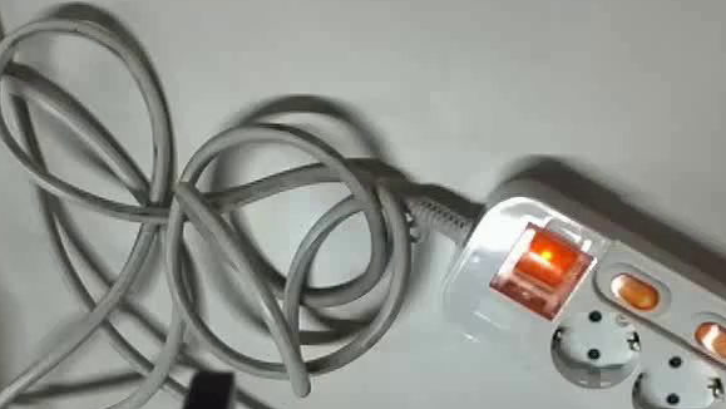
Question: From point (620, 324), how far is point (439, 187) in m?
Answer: Approx. 0.108m

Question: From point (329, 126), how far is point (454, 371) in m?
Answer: Approx. 0.145m

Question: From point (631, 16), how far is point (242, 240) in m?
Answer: Approx. 0.218m

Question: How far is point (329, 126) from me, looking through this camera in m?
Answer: Approx. 0.467m

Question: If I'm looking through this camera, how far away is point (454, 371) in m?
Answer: Approx. 0.485m

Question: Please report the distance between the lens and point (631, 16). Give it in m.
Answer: Approx. 0.428m

